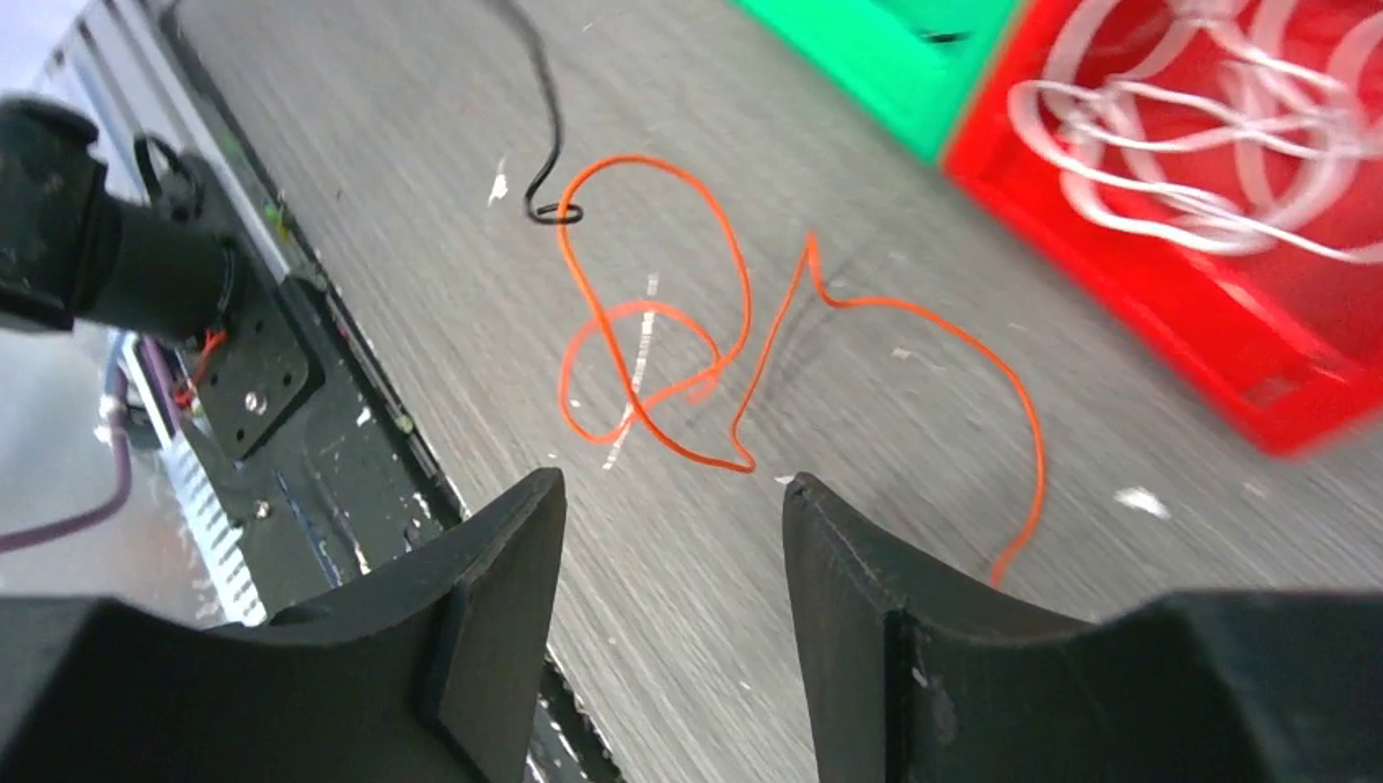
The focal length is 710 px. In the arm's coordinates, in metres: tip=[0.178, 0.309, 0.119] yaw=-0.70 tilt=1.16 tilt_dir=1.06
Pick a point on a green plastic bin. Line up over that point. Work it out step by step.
Green plastic bin: at (905, 49)
Where the gripper would land: (793, 520)
Error right in the image ≈ 0.053 m
Error up in the image ≈ 0.134 m
Image right, in the arm's axes = (cos(yaw), sin(yaw)) = (cos(-0.70), sin(-0.70)) = (0.765, -0.644)
Image up, in the arm's axes = (-sin(yaw), cos(yaw)) = (0.644, 0.765)
Move = error right * image right + error up * image up = 0.053 * (0.765, -0.644) + 0.134 * (0.644, 0.765) = (0.127, 0.068) m
Target = tip + move = (0.178, 0.309) + (0.127, 0.068) = (0.305, 0.377) m
Distance to move = sqrt(0.127^2 + 0.068^2) = 0.144 m
Lined up before the move (within 0.02 m)? 0.144 >= 0.02, so no
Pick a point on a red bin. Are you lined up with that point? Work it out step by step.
Red bin: at (1259, 318)
Where the gripper would land: (793, 520)
Error right in the image ≈ 0.125 m
Error up in the image ≈ 0.040 m
Image right, in the arm's axes = (cos(yaw), sin(yaw)) = (cos(-0.70), sin(-0.70)) = (0.765, -0.644)
Image up, in the arm's axes = (-sin(yaw), cos(yaw)) = (0.644, 0.765)
Move = error right * image right + error up * image up = 0.125 * (0.765, -0.644) + 0.040 * (0.644, 0.765) = (0.121, -0.050) m
Target = tip + move = (0.178, 0.309) + (0.121, -0.050) = (0.299, 0.259) m
Distance to move = sqrt(0.121^2 + (-0.050)^2) = 0.131 m
Lined up (within 0.02 m)? 0.131 >= 0.02, so no
